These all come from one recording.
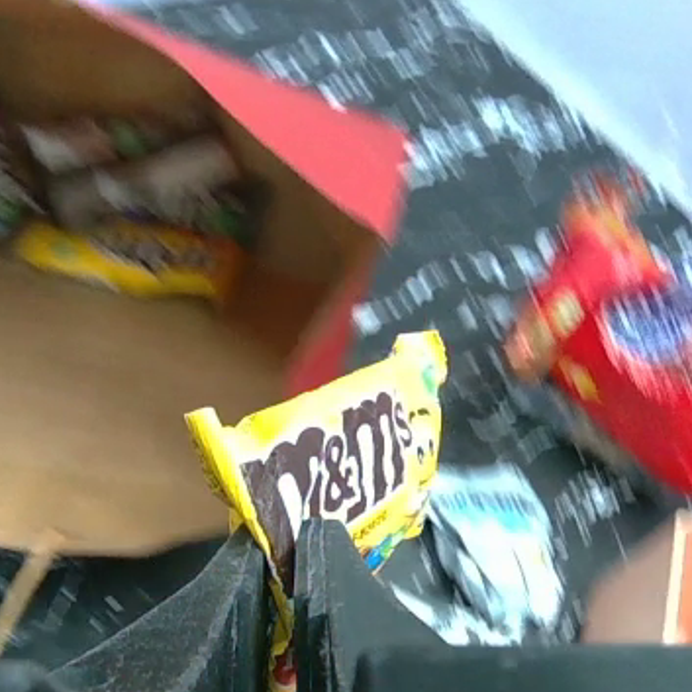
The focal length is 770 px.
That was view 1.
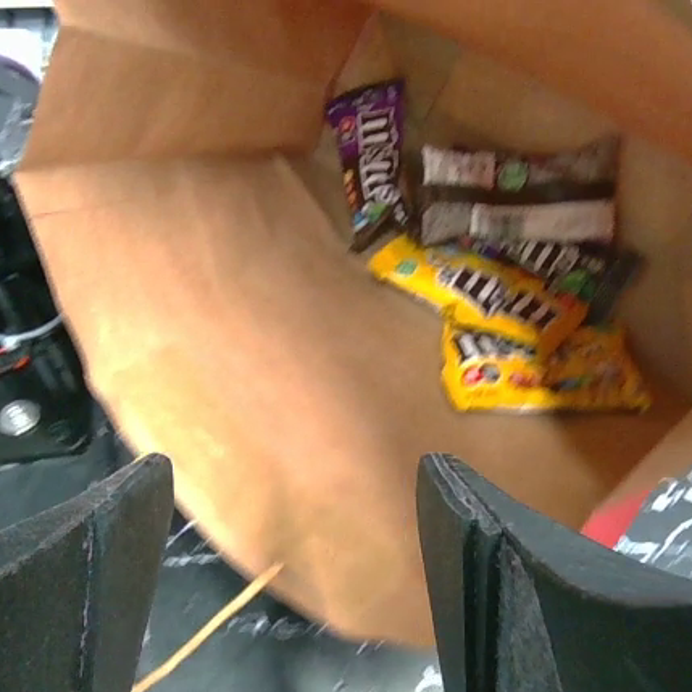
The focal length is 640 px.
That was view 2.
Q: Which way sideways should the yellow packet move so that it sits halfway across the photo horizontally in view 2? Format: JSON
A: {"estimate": "left"}
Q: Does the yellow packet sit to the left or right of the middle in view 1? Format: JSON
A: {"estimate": "left"}
